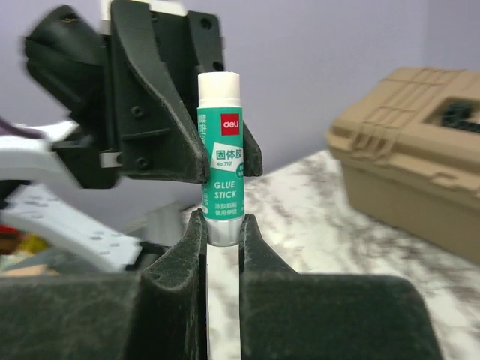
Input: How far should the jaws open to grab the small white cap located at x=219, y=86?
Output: 1.7cm
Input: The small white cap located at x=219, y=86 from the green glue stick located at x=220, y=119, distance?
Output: 1.3cm
